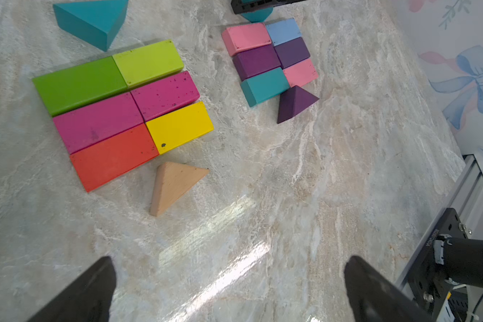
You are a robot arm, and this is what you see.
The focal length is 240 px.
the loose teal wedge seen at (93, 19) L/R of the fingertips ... left
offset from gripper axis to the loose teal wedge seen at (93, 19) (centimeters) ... 11.3 left, 7.4 up
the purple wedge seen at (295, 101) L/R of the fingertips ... right
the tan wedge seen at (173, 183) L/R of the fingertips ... left
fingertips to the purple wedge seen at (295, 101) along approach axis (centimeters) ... 21.0
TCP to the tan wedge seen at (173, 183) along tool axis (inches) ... 3.7
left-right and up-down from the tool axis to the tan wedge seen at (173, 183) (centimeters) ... 4.8 left, 3.9 down
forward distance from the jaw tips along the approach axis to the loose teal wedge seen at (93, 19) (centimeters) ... 15.1
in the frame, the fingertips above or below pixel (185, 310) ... above
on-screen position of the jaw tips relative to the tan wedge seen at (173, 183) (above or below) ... below
